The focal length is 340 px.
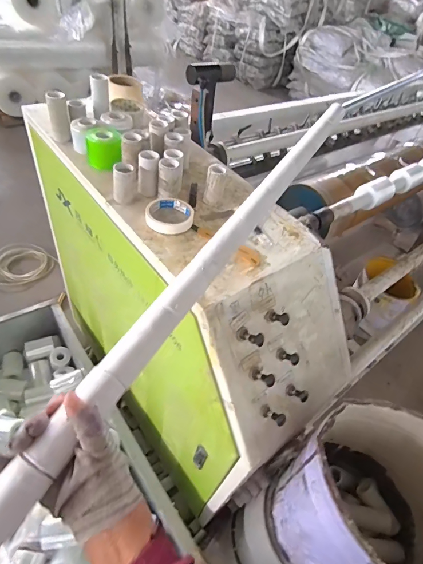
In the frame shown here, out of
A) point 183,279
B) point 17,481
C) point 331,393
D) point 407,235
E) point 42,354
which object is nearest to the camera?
point 17,481

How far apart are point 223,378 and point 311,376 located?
9.10 inches

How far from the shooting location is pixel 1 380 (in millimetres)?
1358

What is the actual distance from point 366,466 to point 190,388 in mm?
527

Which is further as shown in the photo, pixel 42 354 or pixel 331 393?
pixel 42 354

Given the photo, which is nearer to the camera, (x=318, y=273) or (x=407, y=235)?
(x=318, y=273)

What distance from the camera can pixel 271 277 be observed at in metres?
0.611

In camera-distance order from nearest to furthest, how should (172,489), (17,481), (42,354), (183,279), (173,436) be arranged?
(17,481) → (183,279) → (173,436) → (172,489) → (42,354)

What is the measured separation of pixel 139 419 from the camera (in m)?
1.368

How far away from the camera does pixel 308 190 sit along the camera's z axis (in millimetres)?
1019

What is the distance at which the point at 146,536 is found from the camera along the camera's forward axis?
0.310 meters

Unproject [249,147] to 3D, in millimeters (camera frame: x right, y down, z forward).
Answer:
(134, -478, 1205)

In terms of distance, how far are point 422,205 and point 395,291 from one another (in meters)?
0.921

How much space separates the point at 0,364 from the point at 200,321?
3.977 feet

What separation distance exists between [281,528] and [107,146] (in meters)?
0.908

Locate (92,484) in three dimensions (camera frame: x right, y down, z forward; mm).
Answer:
(-107, 182, 310)

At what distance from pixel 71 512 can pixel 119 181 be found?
0.535 metres

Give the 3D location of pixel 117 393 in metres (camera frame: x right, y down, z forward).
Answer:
(-0.100, 0.119, 0.366)

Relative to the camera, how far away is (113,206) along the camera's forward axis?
67.8cm

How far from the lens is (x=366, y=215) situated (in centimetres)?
109.7

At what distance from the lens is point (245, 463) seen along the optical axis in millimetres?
637

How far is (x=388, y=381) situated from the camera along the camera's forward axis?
1.722 meters

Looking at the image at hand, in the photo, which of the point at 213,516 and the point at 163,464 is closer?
the point at 213,516
